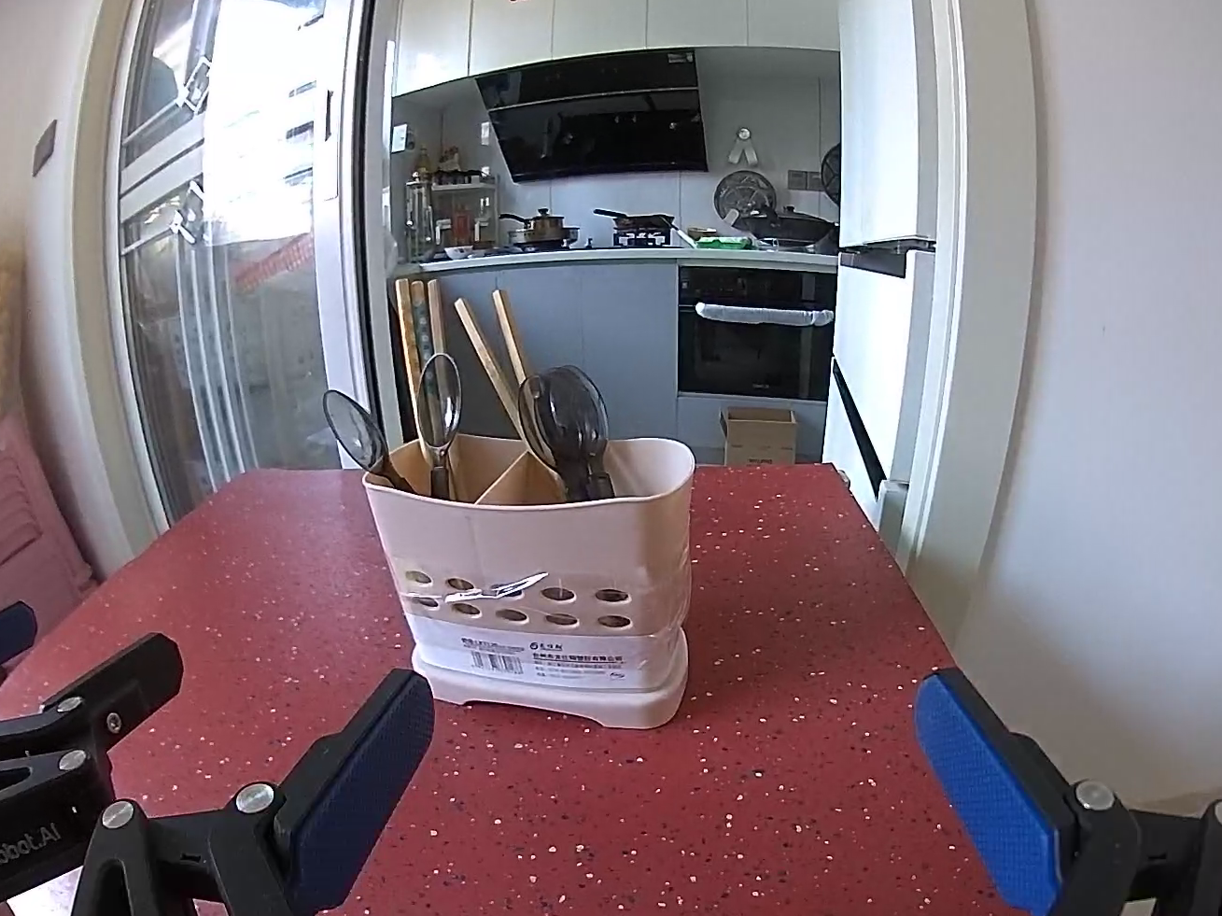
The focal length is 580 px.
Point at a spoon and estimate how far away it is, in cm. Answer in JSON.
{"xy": [358, 423], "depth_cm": 24.6}
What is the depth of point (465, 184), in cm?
211.4
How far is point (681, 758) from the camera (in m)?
0.262
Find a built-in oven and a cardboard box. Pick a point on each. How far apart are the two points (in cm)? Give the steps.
Built-in oven: pixel (752, 330), depth: about 184.3 cm
Cardboard box: pixel (758, 435), depth: about 182.3 cm
Difference in the image plane: about 36.2 cm
Depth difference = 184.3 - 182.3 = 2.0 cm
Total distance = sqrt(difference in the image plane^2 + depth difference^2) = sqrt(36.2^2 + 2.0^2) = 36.3 cm
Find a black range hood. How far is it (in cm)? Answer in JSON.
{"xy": [596, 115], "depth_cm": 193.6}
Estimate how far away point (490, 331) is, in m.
1.981
